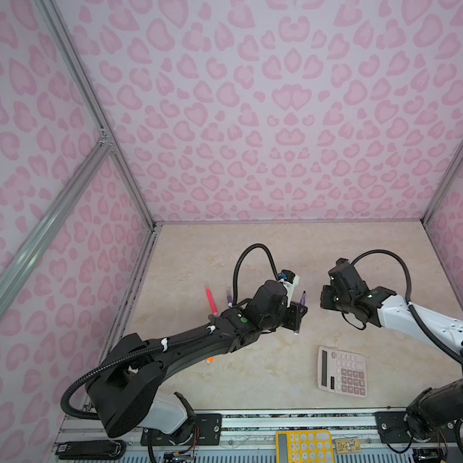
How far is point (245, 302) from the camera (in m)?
0.66
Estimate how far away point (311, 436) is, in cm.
72.6
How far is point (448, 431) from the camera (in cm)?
74.0
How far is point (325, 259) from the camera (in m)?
1.11
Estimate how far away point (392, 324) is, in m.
0.60
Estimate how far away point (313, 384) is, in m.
0.82
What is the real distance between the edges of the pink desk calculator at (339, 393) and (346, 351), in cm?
11.6
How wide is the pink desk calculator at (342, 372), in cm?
14.7
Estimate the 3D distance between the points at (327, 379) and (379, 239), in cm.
61.8
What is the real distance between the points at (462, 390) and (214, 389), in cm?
61.1
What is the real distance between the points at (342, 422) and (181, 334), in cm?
52.6
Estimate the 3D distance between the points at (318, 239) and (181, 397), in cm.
74.9
